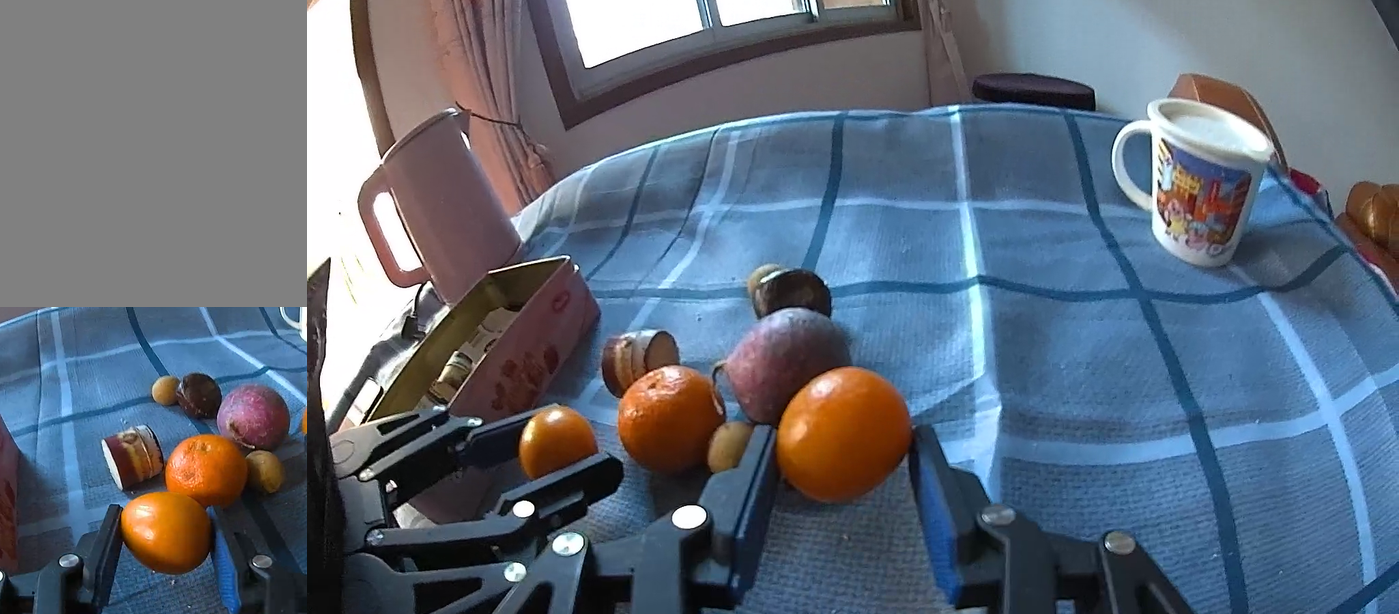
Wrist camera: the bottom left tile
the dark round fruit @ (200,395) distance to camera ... 19.9 centimeters
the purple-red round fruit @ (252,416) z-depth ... 14.7 centimeters
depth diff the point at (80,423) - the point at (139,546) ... 12.1 centimeters
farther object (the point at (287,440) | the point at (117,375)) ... The point at (117,375)
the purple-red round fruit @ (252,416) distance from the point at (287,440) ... 5.9 centimeters
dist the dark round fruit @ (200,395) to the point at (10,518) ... 16.7 centimeters
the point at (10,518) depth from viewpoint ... 14.7 centimeters
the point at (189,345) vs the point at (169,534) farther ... The point at (189,345)
